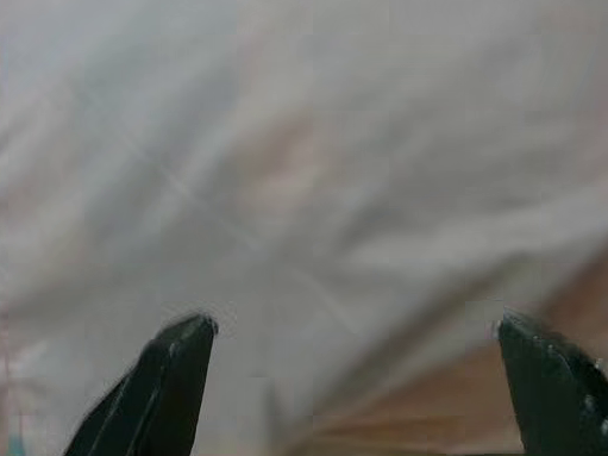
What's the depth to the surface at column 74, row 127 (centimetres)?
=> Approx. 20.3 centimetres.
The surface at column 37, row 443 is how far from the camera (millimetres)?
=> Approx. 212 millimetres.
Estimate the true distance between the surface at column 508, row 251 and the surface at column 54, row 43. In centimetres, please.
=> Approx. 19.8 centimetres.
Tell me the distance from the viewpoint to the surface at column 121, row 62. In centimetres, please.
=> Approx. 20.2 centimetres.
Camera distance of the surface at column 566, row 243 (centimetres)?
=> Approx. 15.9 centimetres.
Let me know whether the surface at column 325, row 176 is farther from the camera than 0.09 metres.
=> Yes.
